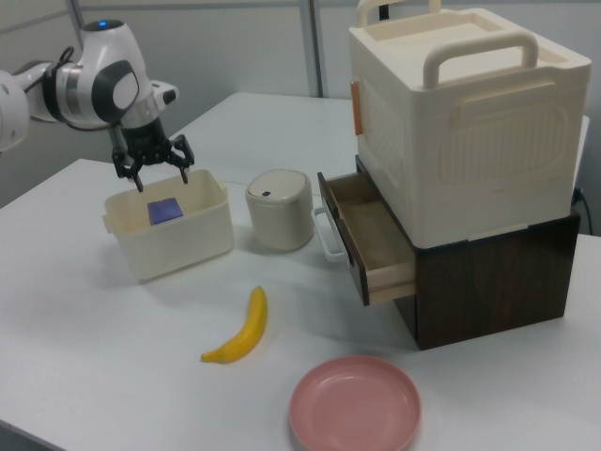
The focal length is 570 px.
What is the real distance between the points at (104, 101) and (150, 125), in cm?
16.0
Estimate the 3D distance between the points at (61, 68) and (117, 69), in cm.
8.8
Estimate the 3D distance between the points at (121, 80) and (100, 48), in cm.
6.0
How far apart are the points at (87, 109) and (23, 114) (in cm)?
18.2
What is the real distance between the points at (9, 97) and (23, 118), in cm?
3.2
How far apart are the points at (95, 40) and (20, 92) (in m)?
0.234
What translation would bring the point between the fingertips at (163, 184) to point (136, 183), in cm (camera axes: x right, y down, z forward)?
-4.9, 0.0, -2.6
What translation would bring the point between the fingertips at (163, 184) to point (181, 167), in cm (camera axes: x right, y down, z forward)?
4.5, -3.1, -3.7
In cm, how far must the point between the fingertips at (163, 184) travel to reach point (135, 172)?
6.8
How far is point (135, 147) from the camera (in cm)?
106.4
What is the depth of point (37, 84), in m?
0.899
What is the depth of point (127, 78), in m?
0.921
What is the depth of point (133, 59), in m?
0.958
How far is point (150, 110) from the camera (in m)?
1.024
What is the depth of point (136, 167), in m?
1.115
